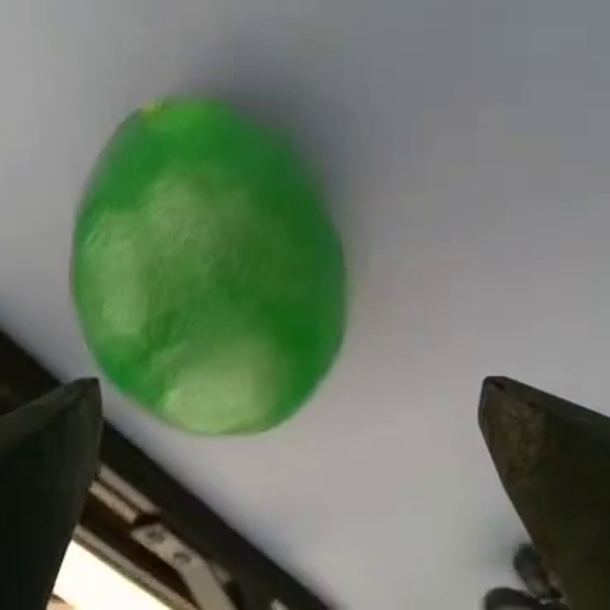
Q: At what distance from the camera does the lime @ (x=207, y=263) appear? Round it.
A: 4 inches
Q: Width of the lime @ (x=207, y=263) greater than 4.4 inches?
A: no
